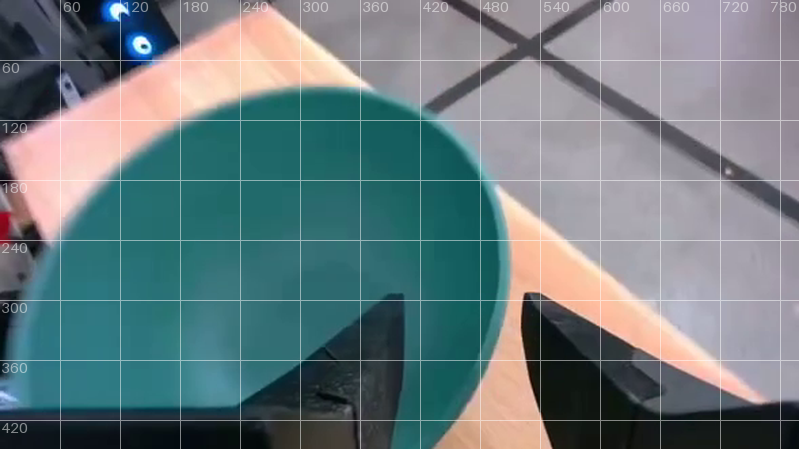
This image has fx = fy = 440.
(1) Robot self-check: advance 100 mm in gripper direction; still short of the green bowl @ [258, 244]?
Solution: no
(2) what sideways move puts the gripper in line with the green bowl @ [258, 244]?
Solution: left: 84 mm
